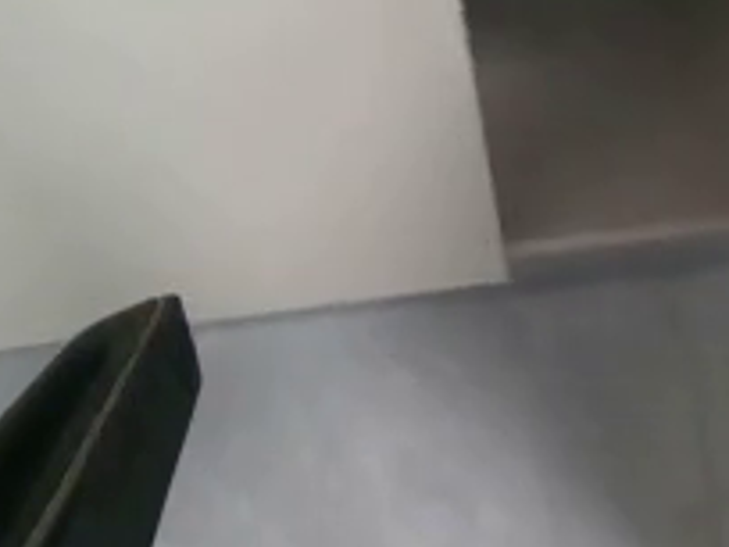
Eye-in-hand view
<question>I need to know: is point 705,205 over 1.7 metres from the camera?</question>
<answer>no</answer>
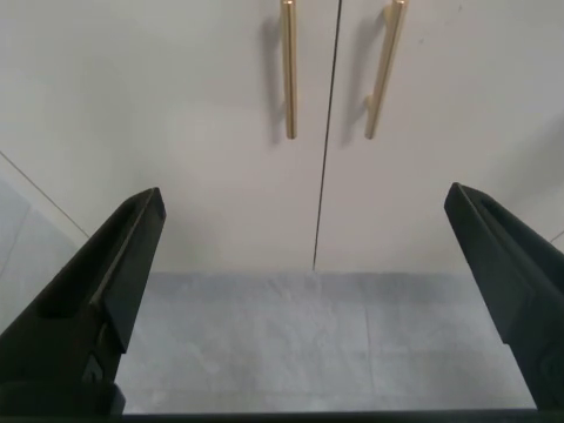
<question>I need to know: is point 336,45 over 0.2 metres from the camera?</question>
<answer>yes</answer>
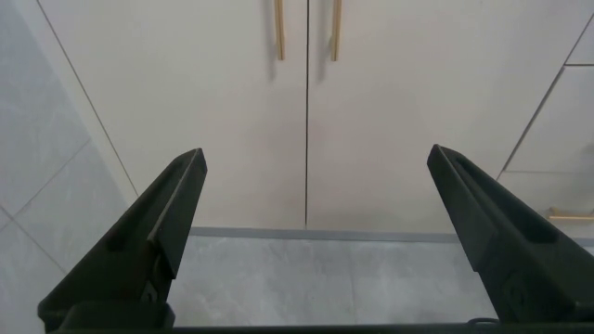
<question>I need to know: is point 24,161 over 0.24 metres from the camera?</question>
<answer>yes</answer>
